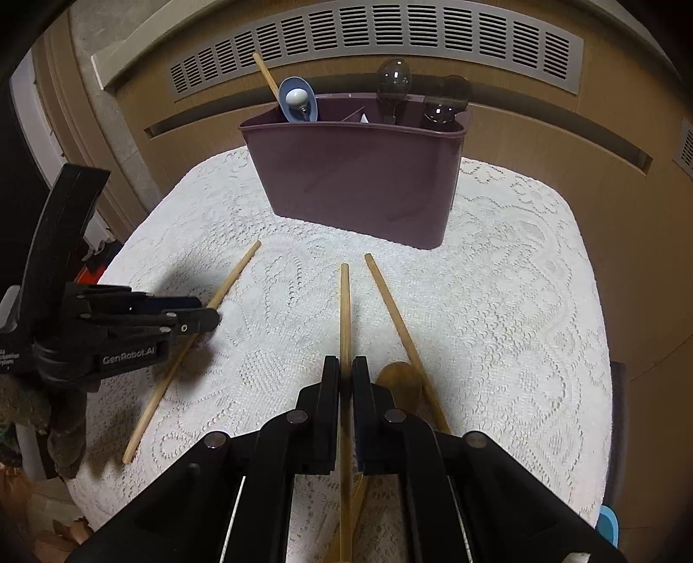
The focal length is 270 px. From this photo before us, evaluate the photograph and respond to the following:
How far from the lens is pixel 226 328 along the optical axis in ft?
0.633

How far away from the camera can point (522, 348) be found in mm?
154

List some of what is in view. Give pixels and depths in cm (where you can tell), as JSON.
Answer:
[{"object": "blue spoon", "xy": [299, 101], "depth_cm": 19.8}, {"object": "wooden spoon", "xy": [399, 320], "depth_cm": 17.5}, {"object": "wooden chopstick", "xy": [221, 294], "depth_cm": 20.9}, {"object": "white lace-covered table", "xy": [519, 282]}, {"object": "purple utensil holder", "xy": [359, 173], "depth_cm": 18.0}, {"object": "grey vent grille", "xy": [377, 39]}]

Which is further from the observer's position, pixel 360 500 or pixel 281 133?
pixel 281 133

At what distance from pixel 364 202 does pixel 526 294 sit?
0.149 meters

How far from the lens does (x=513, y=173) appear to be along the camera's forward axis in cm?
25.8

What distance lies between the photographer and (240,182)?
32.2 cm

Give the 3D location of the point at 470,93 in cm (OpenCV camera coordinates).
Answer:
(9.6, -15.4, 14.5)

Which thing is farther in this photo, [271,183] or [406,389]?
[271,183]

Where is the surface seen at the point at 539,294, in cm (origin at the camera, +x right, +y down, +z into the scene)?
(15.7, 0.0, 17.4)

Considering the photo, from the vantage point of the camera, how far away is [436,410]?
5.49 inches

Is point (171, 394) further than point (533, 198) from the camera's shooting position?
No

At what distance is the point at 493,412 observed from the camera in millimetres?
134

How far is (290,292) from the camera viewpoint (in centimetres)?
20.5

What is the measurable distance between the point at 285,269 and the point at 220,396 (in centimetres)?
11.4

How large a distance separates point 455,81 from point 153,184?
2.181 feet

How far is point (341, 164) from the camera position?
0.591 ft

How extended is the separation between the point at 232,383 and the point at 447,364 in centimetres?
14.4
